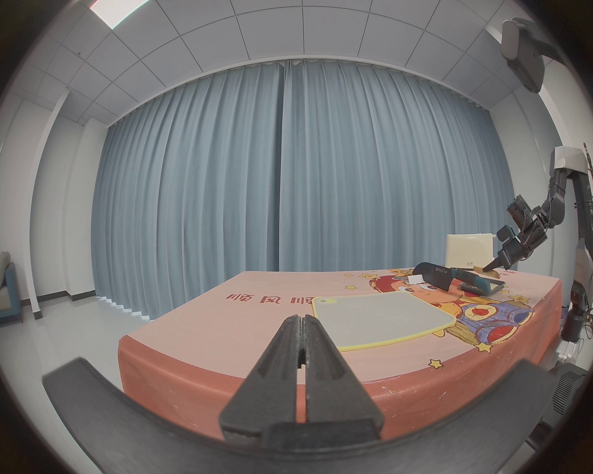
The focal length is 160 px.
### Camera-wise, pixel column 212, row 346 or pixel column 192, row 109, which is closer? Answer in a sentence.
The nearer one is pixel column 212, row 346.

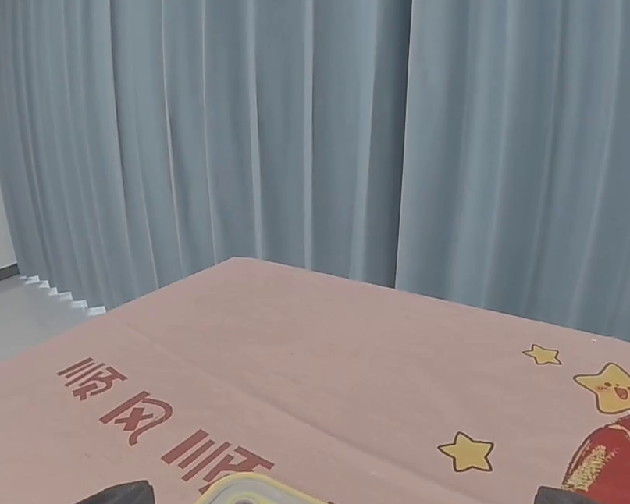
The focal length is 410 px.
### Camera-wise, pixel column 185, row 283 or pixel column 375, row 5, which is closer? Answer in a sentence.
The nearer one is pixel column 185, row 283.

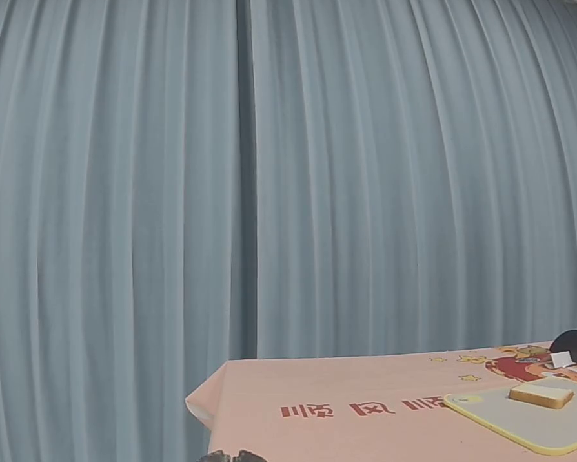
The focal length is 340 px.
### Camera-wise, pixel column 278, row 366 or pixel column 350, row 225, which is closer? Answer in a sentence.
The nearer one is pixel column 278, row 366.

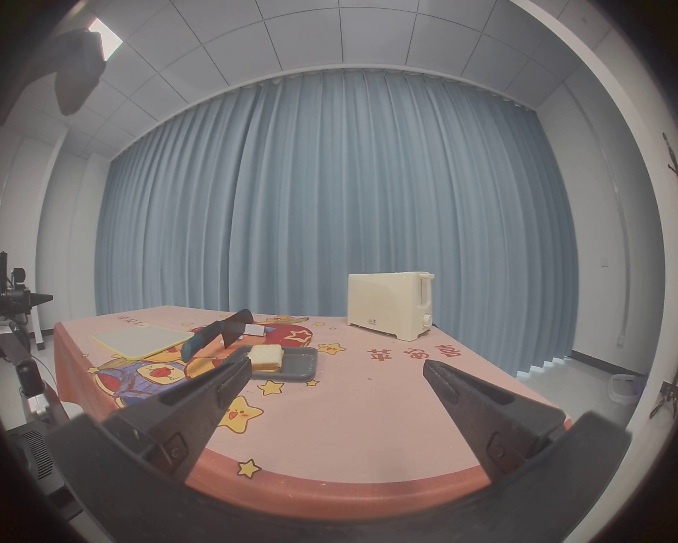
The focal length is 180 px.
### Camera-wise, pixel column 273, row 378 or pixel column 281, row 230, which is closer? Answer in a sentence.
The nearer one is pixel column 273, row 378.

